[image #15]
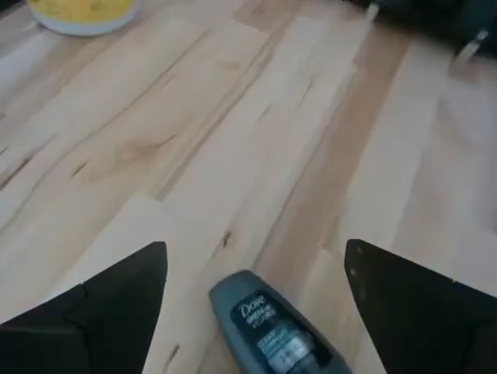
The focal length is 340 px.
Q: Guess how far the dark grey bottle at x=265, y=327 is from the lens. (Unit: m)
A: Around 0.170 metres.
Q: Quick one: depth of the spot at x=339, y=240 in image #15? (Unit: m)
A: Around 0.236 metres.
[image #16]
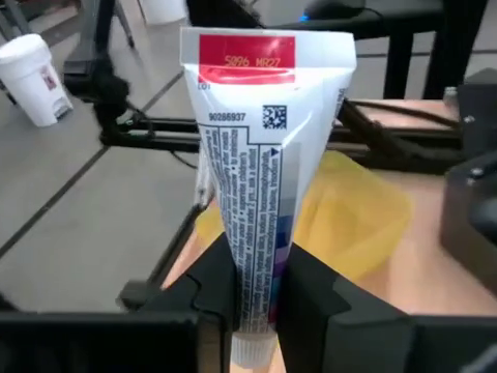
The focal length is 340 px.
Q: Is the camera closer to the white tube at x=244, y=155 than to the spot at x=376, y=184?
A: Yep.
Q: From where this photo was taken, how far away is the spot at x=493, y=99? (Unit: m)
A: Around 0.468 metres.
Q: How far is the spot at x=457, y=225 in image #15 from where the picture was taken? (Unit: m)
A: Around 0.255 metres.
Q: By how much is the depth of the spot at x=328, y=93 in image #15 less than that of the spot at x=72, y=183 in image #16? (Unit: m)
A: 1.781 metres.
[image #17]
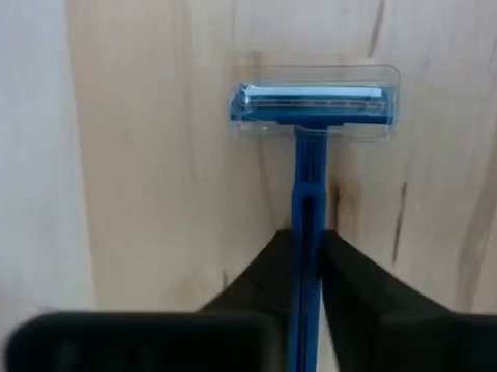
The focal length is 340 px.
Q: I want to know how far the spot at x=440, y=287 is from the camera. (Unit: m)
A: Around 0.107 metres.
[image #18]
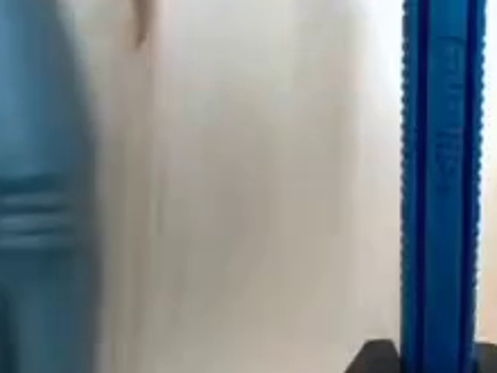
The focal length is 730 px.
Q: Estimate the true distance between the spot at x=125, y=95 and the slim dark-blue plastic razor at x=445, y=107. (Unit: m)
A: Around 0.077 metres.
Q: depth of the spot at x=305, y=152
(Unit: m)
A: Around 0.141 metres.
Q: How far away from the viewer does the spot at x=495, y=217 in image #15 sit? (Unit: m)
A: Around 0.263 metres.
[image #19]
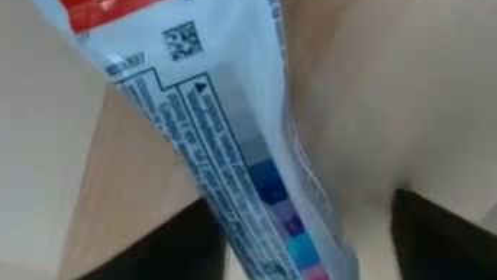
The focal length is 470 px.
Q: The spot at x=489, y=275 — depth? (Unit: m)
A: Around 0.066 metres.
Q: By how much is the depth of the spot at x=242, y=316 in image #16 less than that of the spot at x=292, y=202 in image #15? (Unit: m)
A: 0.155 metres.
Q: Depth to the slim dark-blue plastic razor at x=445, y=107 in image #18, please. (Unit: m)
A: Around 0.079 metres.
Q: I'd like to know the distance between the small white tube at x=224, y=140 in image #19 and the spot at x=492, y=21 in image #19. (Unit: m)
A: Around 0.050 metres.
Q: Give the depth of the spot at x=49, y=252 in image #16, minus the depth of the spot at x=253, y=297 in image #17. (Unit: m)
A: 1.598 metres.
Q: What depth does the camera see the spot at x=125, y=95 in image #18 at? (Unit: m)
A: Around 0.142 metres.
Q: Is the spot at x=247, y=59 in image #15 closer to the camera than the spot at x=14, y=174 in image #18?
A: Nope.
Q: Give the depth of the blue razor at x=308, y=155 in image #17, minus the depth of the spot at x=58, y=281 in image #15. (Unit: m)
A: -0.107 metres.
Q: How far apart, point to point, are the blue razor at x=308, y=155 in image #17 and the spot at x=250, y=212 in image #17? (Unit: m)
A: Around 0.025 metres.
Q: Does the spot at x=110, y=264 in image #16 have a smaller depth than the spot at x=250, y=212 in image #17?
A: Nope.
